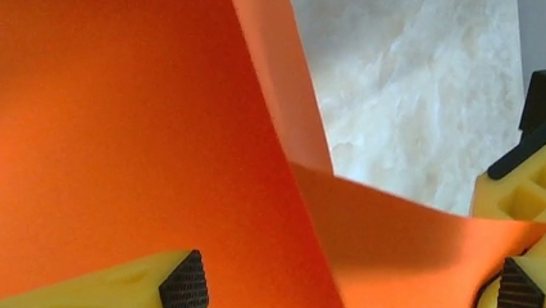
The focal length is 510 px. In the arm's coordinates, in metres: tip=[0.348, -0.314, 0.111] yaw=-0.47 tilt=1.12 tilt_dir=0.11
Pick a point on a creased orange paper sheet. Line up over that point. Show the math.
Creased orange paper sheet: pixel (136, 95)
Where the gripper would land: (68, 224)
Gap right in the image ≈ 0.019 m
Gap up in the image ≈ 0.038 m
Image right, in the arm's axes = (cos(yaw), sin(yaw)) = (cos(-0.47), sin(-0.47)) = (0.892, -0.453)
Image up, in the arm's axes = (-sin(yaw), cos(yaw)) = (0.453, 0.892)
Move = gap right × image right + gap up × image up = 0.019 × (0.892, -0.453) + 0.038 × (0.453, 0.892) = (0.034, 0.025) m
Target = tip + move = (0.348, -0.314) + (0.034, 0.025) = (0.382, -0.289) m
Length of the move = √(0.034² + 0.025²) = 0.042 m
Already lined up (within 0.02 m)? 0.042 ≥ 0.02, so no
